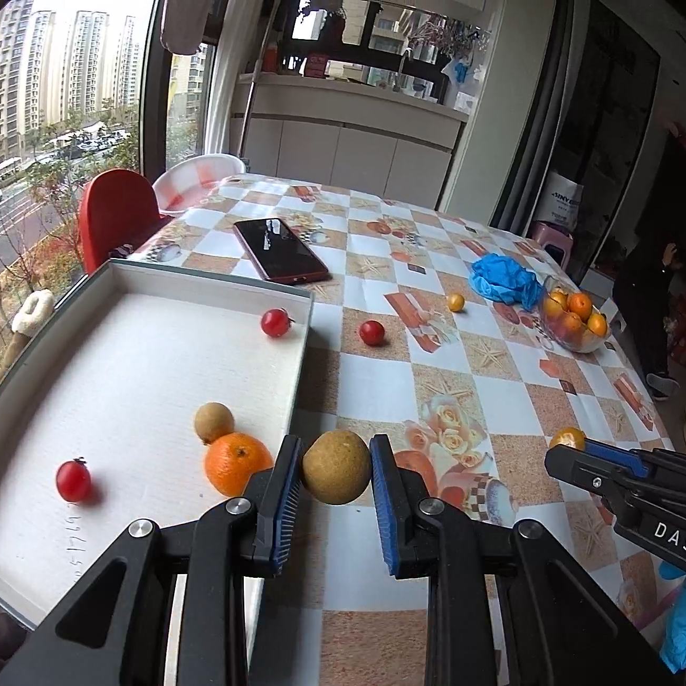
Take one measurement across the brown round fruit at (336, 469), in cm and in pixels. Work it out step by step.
Actual span ≈ 2.6 cm
Opposite edges: (336, 429), (336, 505)
Apparent span = 505 - 429 = 76 px
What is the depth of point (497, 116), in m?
1.054
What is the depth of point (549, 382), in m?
0.298
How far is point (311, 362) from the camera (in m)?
0.258
